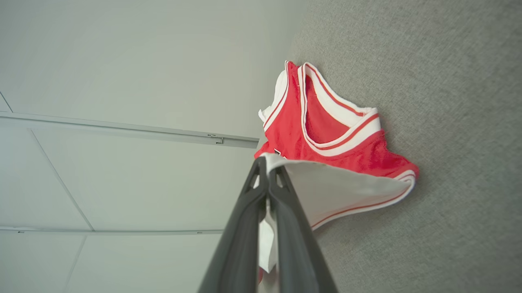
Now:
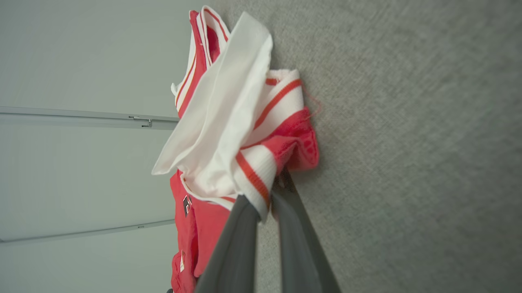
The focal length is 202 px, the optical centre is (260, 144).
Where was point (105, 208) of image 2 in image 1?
[175, 212]
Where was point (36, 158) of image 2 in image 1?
[136, 165]
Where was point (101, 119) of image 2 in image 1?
[187, 136]
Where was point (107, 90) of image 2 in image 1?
[195, 113]
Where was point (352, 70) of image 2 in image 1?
[418, 108]
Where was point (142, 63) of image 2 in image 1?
[223, 92]
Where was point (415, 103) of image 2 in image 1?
[452, 125]
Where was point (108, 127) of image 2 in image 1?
[190, 143]
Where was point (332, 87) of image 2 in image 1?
[405, 116]
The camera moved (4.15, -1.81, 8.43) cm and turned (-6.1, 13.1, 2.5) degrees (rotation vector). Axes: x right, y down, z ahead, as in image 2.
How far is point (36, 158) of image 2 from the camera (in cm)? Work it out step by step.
In image 1: (136, 165)
Lens distortion: too large to triangulate
Estimated depth: about 68.8 cm
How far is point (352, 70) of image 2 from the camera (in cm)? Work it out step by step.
In image 1: (418, 108)
Lens distortion: small
Corrected for the turn = (418, 108) rotated by (6.1, -13.1, -2.5) degrees = (355, 86)
Parallax in y = 86 - 70 = 16 px
Pixels from centre = 86 - 144 = -58 px
Depth = (focal length * move down - pixels from centre * move ahead) / parallax = (202 * (-1.81) - (-58) * 8.43) / 16 = (-365.62 - (-488.94)) / 16 = 123.32 / 16 = 7.7 cm
